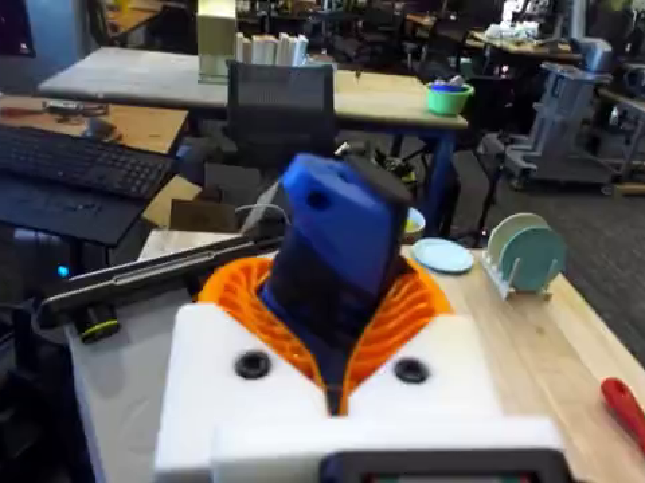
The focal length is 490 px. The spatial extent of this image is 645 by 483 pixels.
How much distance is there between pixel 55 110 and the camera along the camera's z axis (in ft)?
5.448

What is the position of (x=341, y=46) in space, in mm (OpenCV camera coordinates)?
(156, -1570, 3917)

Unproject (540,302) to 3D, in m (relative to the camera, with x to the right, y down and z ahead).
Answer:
(0.373, 0.105, 0.839)

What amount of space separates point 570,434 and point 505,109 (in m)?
3.449

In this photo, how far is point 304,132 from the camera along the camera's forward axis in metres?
1.910

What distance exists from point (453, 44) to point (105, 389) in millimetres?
4345

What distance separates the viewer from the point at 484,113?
3.510 metres

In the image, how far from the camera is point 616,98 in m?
3.455

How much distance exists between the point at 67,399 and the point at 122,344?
61 mm

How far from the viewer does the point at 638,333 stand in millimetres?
2165

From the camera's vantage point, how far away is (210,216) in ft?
3.542

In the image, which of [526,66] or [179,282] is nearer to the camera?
[179,282]

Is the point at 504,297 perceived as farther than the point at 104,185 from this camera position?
No

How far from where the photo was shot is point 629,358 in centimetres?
73.5

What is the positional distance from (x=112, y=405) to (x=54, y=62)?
2707mm

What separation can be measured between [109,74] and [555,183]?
10.114 ft

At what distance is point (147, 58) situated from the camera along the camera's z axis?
2.489 m

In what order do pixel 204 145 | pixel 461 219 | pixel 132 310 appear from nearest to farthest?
1. pixel 132 310
2. pixel 204 145
3. pixel 461 219

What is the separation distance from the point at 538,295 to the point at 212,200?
780 mm

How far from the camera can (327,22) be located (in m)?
3.913

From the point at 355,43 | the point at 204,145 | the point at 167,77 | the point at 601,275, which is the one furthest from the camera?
the point at 355,43

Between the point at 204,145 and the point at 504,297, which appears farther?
the point at 204,145

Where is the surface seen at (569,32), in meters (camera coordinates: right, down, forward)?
(1.883, -1.599, 3.711)
